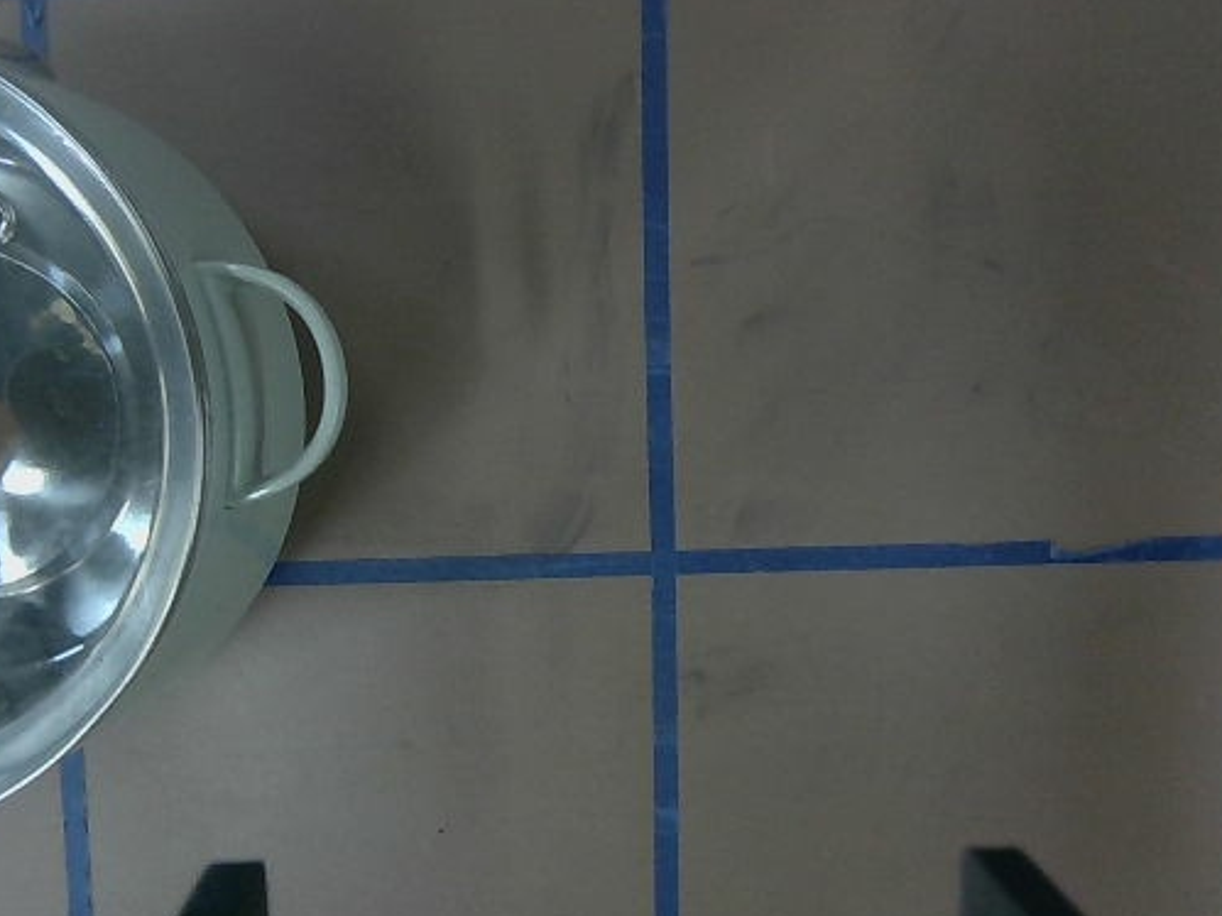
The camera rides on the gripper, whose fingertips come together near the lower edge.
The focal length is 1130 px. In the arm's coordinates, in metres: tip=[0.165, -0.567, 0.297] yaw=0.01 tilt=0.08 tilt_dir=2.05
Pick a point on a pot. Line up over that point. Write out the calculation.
Pot: at (20, 459)
Going straight down, the gripper lands at: (581, 592)
Error right in the picture ≈ -0.199 m
Error up in the picture ≈ 0.058 m
Picture right, in the arm's axes = (cos(yaw), sin(yaw)) = (cos(0.01), sin(0.01)) = (1.000, 0.010)
Picture up, in the arm's axes = (-sin(yaw), cos(yaw)) = (-0.010, 1.000)
Move = error right × picture right + error up × picture up = -0.199 × (1.000, 0.010) + 0.058 × (-0.010, 1.000) = (-0.200, 0.056) m
Goal = tip + move = (0.165, -0.567) + (-0.200, 0.056) = (-0.035, -0.511) m
Length of the move = √((-0.200)² + 0.056²) = 0.208 m
Lined up before moving (within 0.02 m)? 0.208 ≥ 0.02, so no
